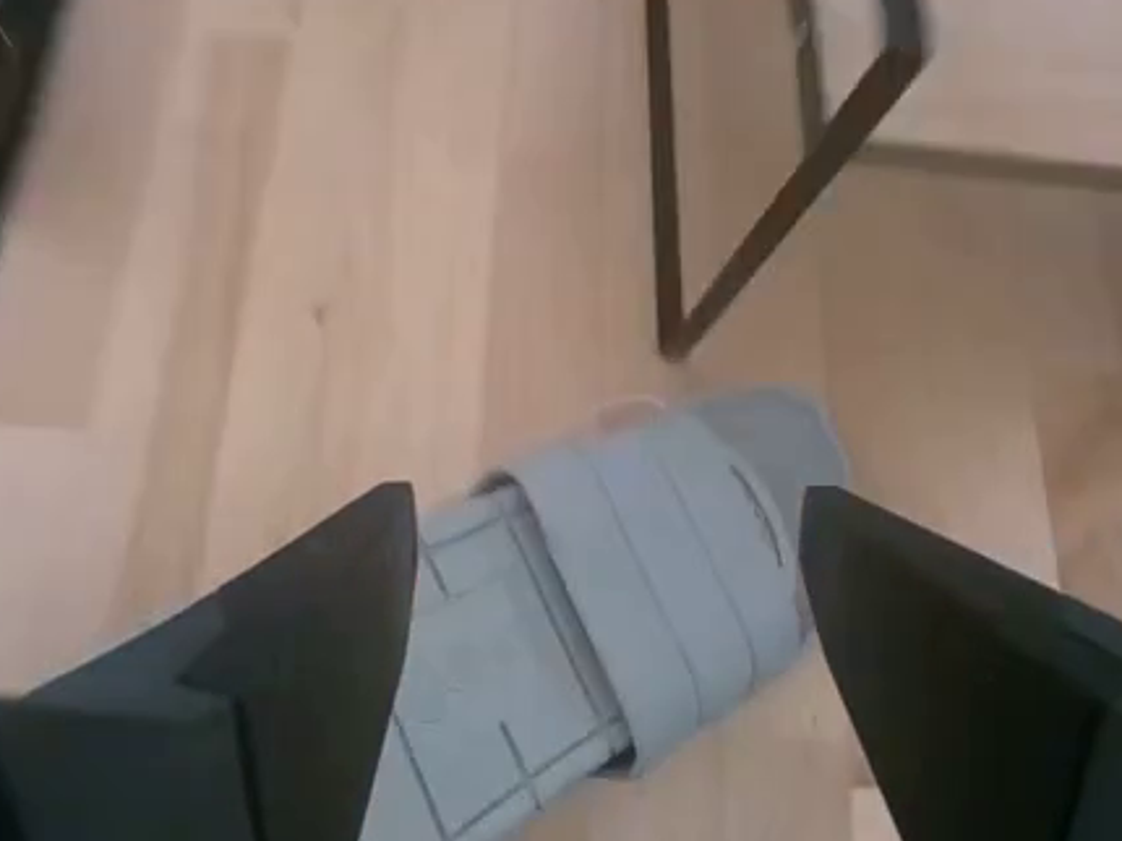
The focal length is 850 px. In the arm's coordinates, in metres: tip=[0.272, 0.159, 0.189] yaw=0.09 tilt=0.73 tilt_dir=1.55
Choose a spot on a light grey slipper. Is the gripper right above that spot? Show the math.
Light grey slipper: at (609, 615)
Spot straight below the gripper: (531, 633)
Error right in the image ≈ 0.023 m
Error up in the image ≈ 0.005 m
Image right, in the arm's axes = (cos(yaw), sin(yaw)) = (cos(0.09), sin(0.09)) = (0.996, 0.090)
Image up, in the arm's axes = (-sin(yaw), cos(yaw)) = (-0.090, 0.996)
Move = error right × image right + error up × image up = 0.023 × (0.996, 0.090) + 0.005 × (-0.090, 0.996) = (0.022, 0.007) m
Target = tip + move = (0.272, 0.159) + (0.022, 0.007) = (0.294, 0.166) m
Distance to move = √(0.022² + 0.007²) = 0.023 m
Lined up (within 0.02 m)? 0.023 ≥ 0.02, so no
